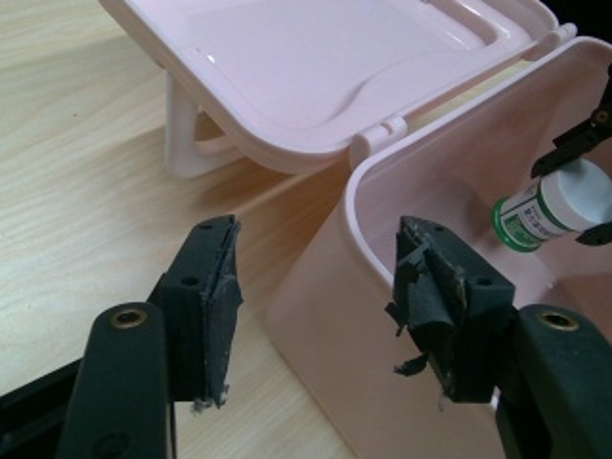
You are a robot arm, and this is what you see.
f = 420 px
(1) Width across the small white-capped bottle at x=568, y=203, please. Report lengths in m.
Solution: About 0.033 m
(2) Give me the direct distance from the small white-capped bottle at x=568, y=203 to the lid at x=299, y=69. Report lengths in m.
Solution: About 0.160 m
